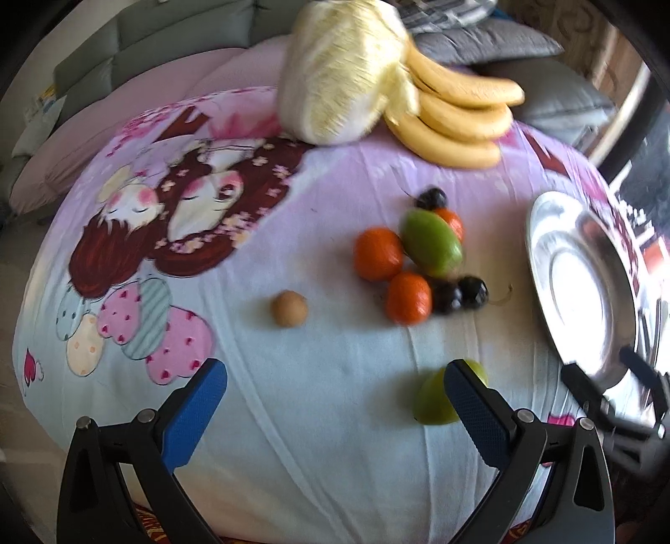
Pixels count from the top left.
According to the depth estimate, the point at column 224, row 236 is 20.8 cm from the camera.
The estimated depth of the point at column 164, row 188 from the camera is 22.9 cm.
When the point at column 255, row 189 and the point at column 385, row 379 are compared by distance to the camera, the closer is the point at column 385, row 379.
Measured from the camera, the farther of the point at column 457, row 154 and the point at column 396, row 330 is the point at column 457, row 154.
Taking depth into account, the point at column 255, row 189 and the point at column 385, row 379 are 20.4 cm apart.
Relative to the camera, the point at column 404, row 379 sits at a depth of 16.5 cm.
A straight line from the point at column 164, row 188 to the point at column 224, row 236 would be 11.8 cm long.
